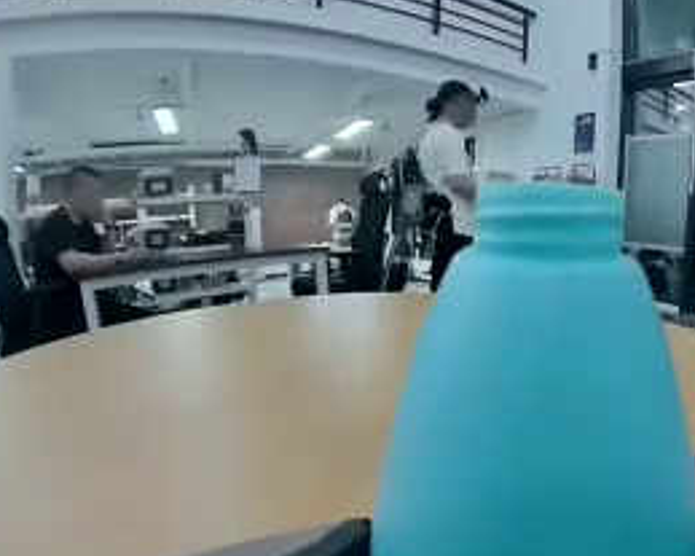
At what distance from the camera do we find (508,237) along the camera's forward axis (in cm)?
7.6

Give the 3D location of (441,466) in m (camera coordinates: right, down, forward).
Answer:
(0.016, 0.035, 0.070)

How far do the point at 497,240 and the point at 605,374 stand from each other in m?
0.034

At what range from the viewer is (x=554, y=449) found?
0.060 meters

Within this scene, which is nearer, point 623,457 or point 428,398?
point 623,457

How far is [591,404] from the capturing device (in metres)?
0.059

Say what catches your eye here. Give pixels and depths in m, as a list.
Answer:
- teal spray bottle [540,500]: 0.059 m

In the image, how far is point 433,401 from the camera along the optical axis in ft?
0.251

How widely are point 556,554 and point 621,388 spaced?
34 mm

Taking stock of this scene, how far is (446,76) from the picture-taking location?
13.372ft

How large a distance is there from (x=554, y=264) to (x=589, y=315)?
1.2 cm

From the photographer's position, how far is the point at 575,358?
0.062 meters

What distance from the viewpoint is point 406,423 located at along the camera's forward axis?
8.3 centimetres

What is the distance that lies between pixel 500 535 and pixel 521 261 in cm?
5.2

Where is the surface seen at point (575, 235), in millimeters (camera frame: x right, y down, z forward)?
(42, -9, 69)

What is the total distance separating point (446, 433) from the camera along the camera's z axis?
71mm
